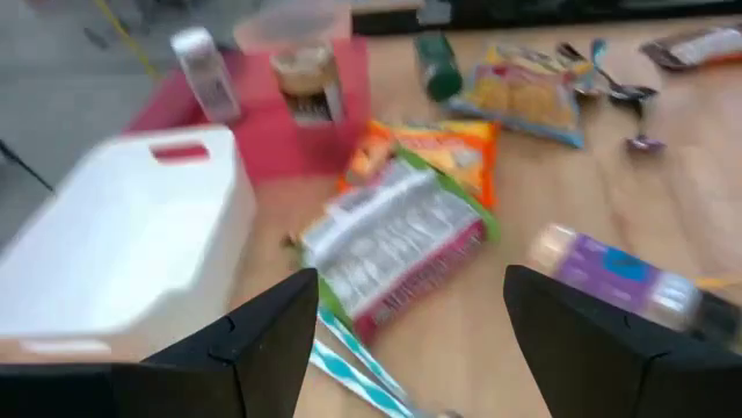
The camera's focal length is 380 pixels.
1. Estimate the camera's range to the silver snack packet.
Approx. 266mm.
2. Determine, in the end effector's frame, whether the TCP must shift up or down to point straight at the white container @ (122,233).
Down.
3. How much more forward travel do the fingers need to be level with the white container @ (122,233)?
Approx. 230mm.
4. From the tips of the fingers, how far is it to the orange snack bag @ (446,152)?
Approx. 242mm.
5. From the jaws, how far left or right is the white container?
Left: 251mm.
